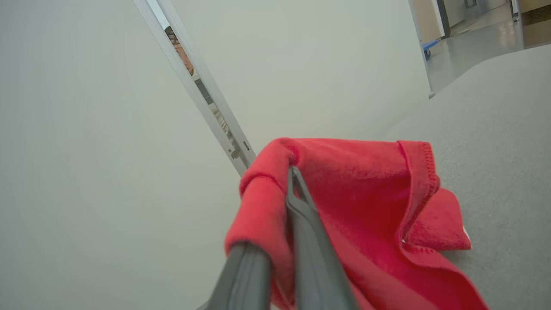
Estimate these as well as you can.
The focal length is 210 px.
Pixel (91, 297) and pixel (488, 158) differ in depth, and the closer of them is pixel (488, 158).
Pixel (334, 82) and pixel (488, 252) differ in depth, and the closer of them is pixel (488, 252).
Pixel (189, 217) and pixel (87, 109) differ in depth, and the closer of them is pixel (87, 109).
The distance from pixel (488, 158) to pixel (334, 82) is 0.59 m.
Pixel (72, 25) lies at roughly 0.50 m from the camera.
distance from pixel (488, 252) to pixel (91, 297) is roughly 0.93 m
